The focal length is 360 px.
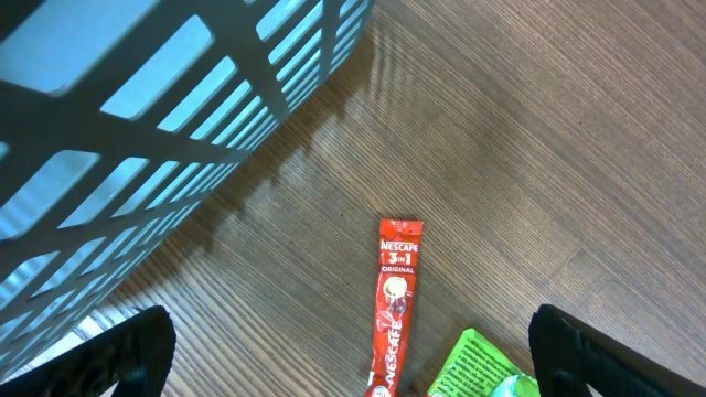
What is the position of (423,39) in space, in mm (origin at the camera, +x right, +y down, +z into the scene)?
(56, -131, 292)

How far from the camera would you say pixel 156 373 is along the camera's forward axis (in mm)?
87

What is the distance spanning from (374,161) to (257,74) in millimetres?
158

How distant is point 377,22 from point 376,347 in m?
0.26

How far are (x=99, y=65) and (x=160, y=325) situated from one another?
6.2 centimetres

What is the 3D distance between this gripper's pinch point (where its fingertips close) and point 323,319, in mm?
207

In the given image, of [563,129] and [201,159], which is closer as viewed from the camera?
[201,159]

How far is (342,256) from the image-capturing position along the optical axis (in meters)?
0.29

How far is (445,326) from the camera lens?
0.968ft

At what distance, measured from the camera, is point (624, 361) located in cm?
6.5

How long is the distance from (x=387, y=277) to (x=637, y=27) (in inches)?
11.73

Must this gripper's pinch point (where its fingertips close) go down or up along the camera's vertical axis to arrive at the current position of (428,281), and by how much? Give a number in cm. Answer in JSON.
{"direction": "down", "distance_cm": 3.4}

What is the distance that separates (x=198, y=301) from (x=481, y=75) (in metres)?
0.29

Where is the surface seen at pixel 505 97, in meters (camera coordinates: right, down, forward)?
(0.125, -0.085, 0.295)

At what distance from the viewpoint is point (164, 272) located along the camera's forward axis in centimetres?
28.5

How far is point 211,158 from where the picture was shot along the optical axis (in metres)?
0.19

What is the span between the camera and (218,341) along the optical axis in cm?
28.7

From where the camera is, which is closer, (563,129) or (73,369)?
(73,369)

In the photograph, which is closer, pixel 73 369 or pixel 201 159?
pixel 73 369

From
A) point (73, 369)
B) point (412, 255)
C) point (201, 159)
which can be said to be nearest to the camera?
point (73, 369)

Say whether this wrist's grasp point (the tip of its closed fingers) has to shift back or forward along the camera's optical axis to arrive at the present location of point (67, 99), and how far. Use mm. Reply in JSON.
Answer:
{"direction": "back", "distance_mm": 20}

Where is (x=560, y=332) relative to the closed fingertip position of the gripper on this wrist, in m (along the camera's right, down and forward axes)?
(0.049, -0.003, -0.013)

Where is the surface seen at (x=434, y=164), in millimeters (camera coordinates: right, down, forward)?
(65, -28, 293)

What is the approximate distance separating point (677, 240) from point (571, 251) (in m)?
0.10

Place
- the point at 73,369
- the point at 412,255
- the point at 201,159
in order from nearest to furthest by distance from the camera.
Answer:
1. the point at 73,369
2. the point at 201,159
3. the point at 412,255

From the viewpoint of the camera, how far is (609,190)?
0.985 ft

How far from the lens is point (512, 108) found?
0.30m
